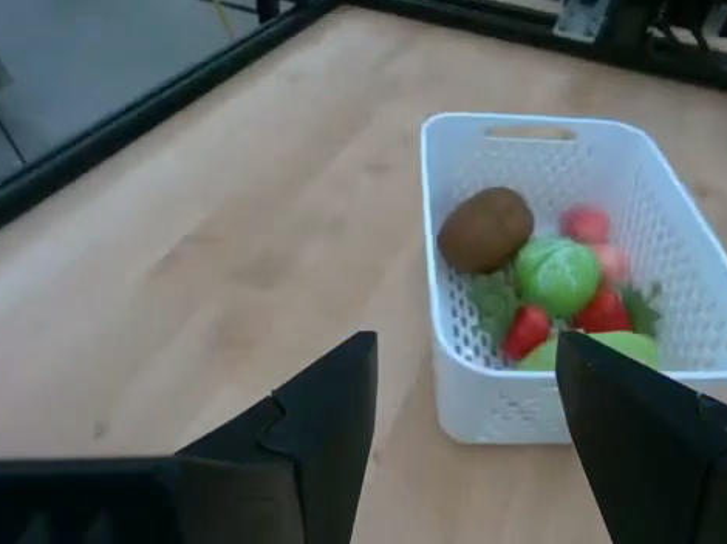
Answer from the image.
[request] For someone standing behind the camera and looking the same way, is the green ball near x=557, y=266 to their right or left?
[reply] right
[request] Is the right half of the image free of the green ball?
[reply] no
